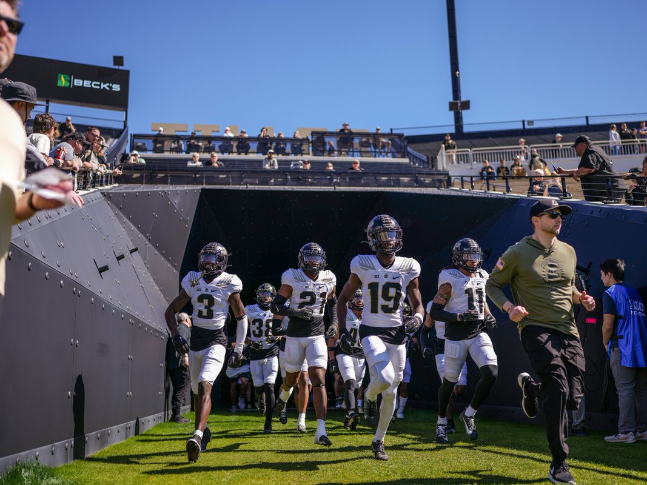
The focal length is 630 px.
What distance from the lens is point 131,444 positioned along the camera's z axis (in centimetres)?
829

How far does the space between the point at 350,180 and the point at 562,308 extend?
12567 millimetres

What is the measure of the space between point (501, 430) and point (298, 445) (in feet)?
11.1

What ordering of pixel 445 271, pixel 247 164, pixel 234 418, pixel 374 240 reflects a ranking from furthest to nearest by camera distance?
1. pixel 247 164
2. pixel 234 418
3. pixel 445 271
4. pixel 374 240

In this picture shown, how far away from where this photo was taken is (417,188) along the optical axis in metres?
17.5

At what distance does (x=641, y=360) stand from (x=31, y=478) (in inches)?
272

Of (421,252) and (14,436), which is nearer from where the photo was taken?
(14,436)

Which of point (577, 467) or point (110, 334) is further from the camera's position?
point (110, 334)

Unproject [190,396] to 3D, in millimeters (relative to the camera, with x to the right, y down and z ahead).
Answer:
(-2982, 3467, 14232)

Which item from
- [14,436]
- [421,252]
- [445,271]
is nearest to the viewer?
[14,436]

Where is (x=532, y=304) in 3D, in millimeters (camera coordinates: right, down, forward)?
(1895, 559, 5703)

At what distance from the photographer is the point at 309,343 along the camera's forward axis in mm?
8958

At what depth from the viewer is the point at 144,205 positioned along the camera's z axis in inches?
487

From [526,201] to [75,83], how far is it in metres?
28.2

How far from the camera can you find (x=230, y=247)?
59.3ft

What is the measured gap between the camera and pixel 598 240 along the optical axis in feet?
32.2

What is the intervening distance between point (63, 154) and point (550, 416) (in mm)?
6577

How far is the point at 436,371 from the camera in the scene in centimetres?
1453

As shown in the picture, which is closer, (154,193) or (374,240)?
(374,240)

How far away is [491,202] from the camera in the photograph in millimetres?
14118

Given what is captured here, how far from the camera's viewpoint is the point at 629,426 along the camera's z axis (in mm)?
7823

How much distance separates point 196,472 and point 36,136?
4.06m

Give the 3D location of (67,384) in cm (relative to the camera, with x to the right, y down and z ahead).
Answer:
(-261, 145, 647)
